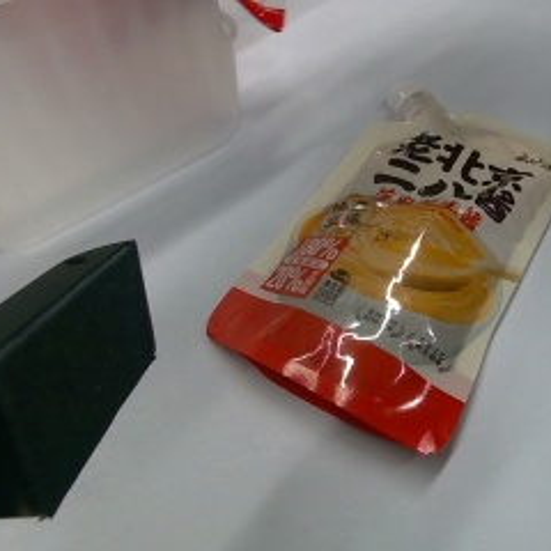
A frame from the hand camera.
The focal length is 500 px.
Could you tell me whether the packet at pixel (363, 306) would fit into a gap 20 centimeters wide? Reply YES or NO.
YES
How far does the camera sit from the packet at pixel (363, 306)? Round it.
16 centimeters
